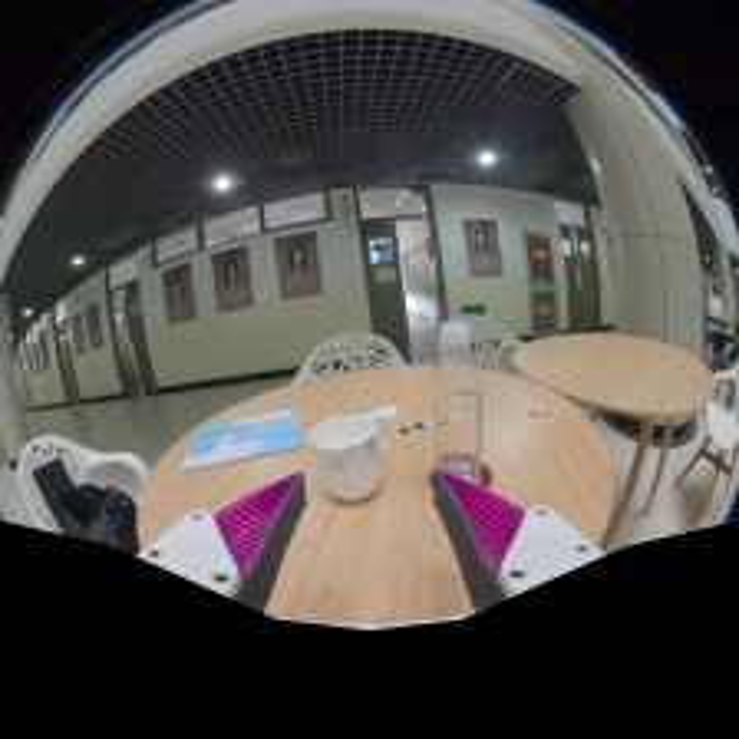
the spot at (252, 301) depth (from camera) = 3.8 m
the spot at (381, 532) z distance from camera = 0.3 m
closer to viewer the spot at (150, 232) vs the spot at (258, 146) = the spot at (258, 146)
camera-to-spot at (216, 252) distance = 3.6 m
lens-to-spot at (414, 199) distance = 3.8 m
